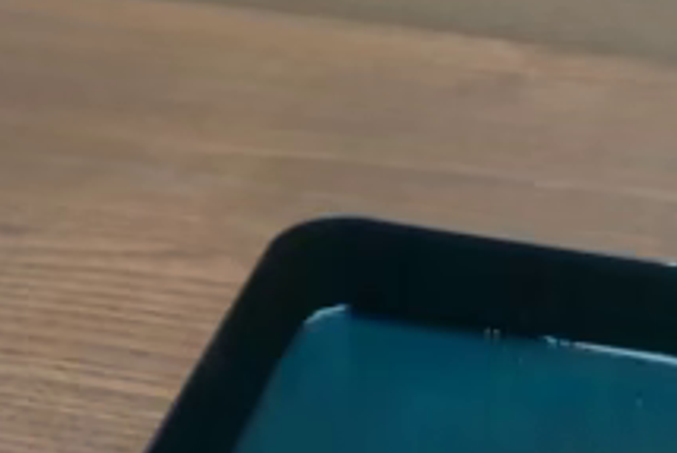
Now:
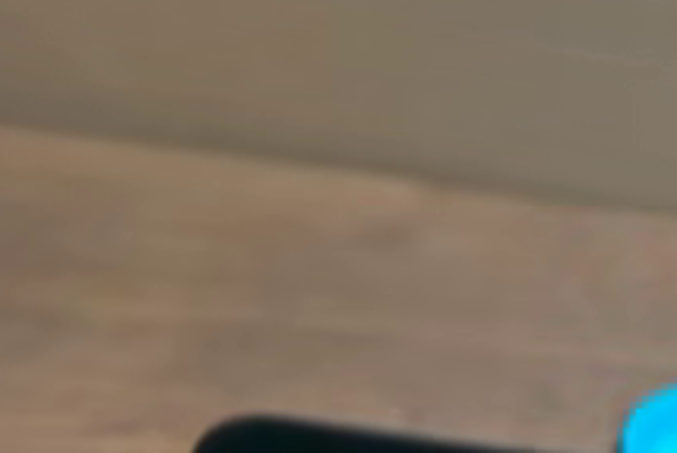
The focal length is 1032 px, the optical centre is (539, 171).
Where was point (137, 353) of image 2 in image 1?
[209, 185]
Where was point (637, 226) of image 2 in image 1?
out of view
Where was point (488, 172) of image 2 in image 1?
[601, 34]
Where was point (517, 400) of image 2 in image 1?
[648, 243]
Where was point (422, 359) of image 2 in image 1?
[534, 200]
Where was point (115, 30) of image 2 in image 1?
out of view
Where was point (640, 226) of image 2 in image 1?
out of view
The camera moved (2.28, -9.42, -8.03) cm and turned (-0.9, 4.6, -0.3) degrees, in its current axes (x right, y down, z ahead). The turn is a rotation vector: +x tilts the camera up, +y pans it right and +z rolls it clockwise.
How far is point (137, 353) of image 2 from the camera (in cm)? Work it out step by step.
Same point in image 1: (209, 185)
Lens distortion: small
Corrected for the turn = (209, 185) rotated by (0.9, -4.6, 0.3) degrees = (115, 167)
Disparity in y = 167 - 353 = -186 px
Pixels from centre = 167 - 171 = -4 px
Depth = (focal length × move down - pixels from centre × move ahead) / disparity = (1032 × (-9.42) - (-4) × (-8.03)) / (-186) = (-9721.44 - 32.12) / (-186) = -9753.56 / (-186) = 52.4 cm
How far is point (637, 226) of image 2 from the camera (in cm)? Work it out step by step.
Same point in image 1: out of view, so can't triangulate
Depth by eye ≈ 68.9 cm
